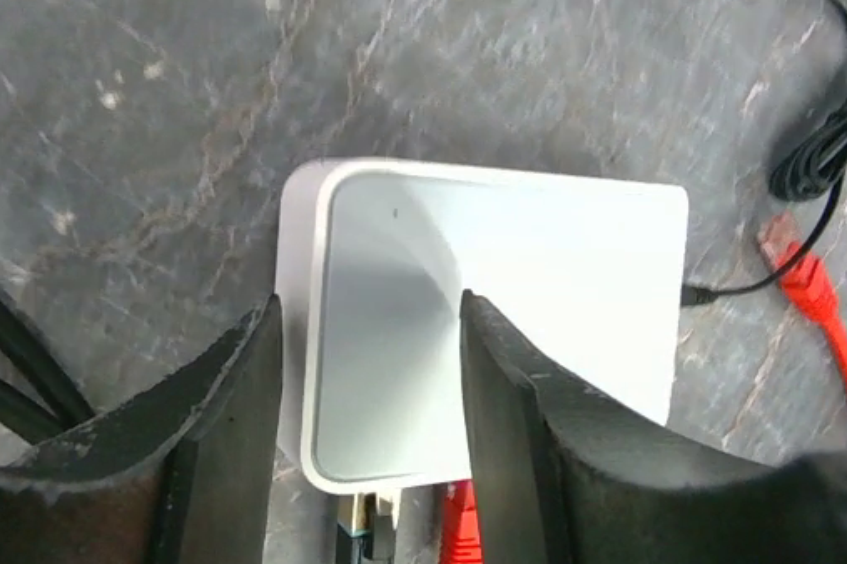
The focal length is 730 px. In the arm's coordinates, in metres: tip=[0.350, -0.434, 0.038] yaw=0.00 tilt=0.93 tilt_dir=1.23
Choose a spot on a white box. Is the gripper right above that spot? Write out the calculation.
White box: at (572, 297)
Where the gripper would land: (372, 314)
Offset right in the image ≈ 0.051 m
Offset up in the image ≈ 0.000 m
Image right, in the arm's axes = (cos(yaw), sin(yaw)) = (cos(0.00), sin(0.00)) = (1.000, 0.000)
Image up, in the arm's axes = (-sin(yaw), cos(yaw)) = (0.000, 1.000)
Move = offset right × image right + offset up × image up = 0.051 × (1.000, 0.000) + 0.000 × (0.000, 1.000) = (0.051, 0.000) m
Goal = tip + move = (0.350, -0.434) + (0.051, 0.000) = (0.401, -0.434) m
Length of the move = √(0.051² + 0.000²) = 0.051 m
Lined up (within 0.02 m)? 0.051 ≥ 0.02, so no
